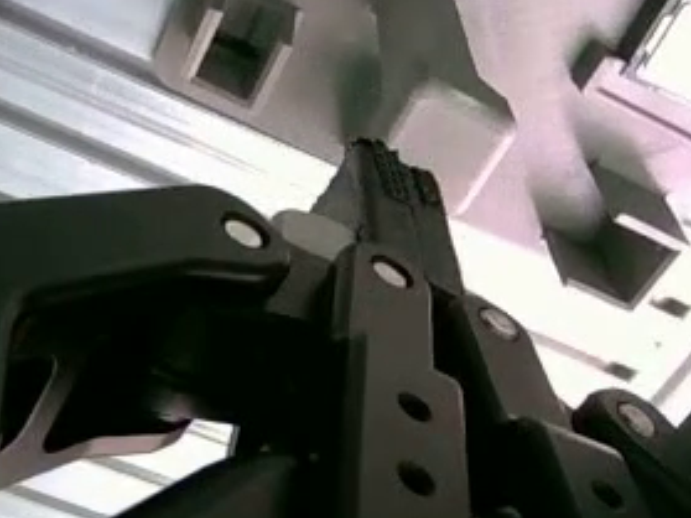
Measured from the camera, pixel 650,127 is 38.4 cm away.
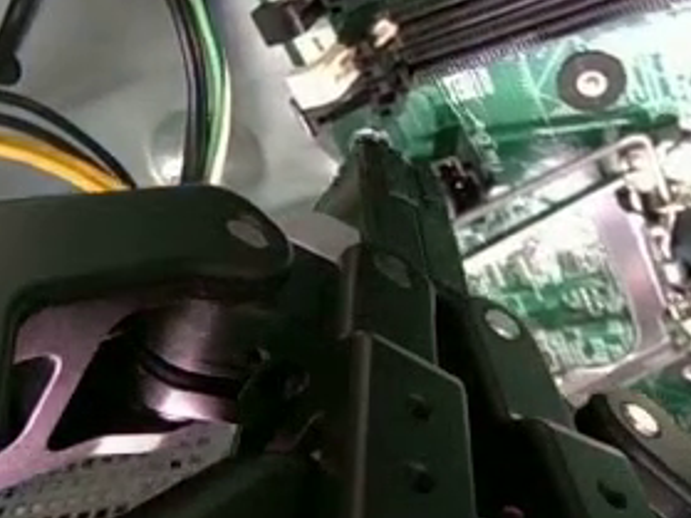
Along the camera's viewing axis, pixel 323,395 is 9.7 cm out.
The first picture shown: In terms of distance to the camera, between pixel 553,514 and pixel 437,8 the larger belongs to pixel 437,8.
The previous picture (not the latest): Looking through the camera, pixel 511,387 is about 11.6 cm away.
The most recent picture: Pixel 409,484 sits 8.3 cm from the camera.
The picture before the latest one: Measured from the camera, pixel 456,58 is 24.7 cm away.
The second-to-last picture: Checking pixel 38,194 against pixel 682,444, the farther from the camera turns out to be pixel 38,194.
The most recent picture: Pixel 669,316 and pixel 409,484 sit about 13.6 cm from each other.
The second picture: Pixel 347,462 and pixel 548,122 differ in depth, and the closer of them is pixel 347,462.
